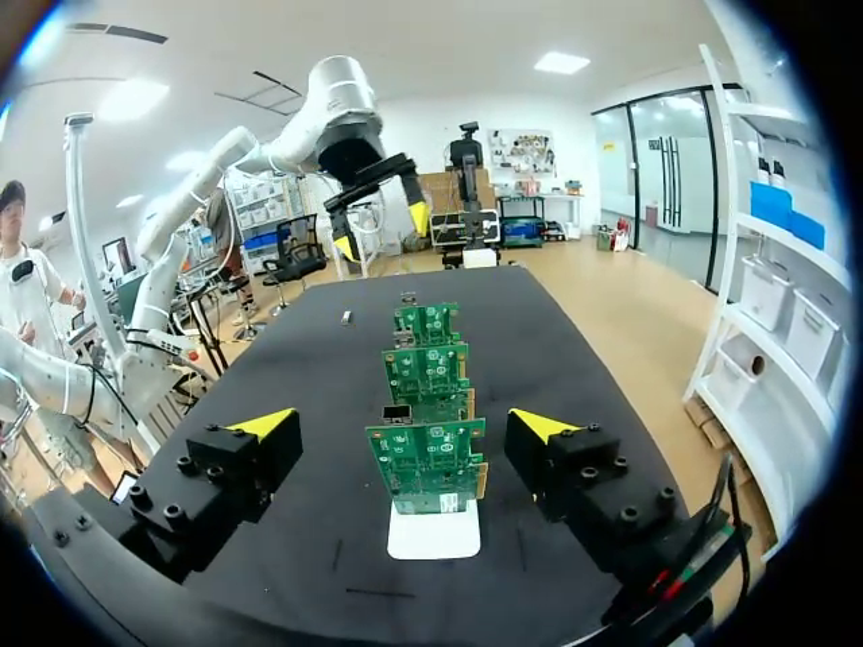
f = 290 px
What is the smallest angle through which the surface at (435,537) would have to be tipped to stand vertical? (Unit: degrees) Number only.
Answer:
88
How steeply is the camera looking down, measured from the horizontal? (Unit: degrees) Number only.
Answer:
28
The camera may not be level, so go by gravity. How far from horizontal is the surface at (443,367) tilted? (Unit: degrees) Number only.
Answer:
88
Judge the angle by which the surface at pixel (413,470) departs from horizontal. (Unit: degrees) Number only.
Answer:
89
